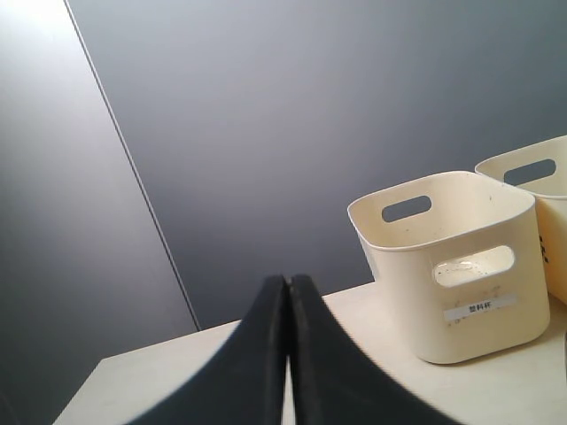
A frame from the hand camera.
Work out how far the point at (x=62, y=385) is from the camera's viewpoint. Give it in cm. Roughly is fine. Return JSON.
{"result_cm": 106}
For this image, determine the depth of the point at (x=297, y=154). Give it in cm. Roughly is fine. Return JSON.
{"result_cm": 89}
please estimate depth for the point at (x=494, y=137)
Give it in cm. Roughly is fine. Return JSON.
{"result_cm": 86}
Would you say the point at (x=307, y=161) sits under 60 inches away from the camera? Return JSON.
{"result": true}
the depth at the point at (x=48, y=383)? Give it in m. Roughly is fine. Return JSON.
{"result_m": 1.06}
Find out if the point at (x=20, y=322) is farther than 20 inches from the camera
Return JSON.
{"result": true}
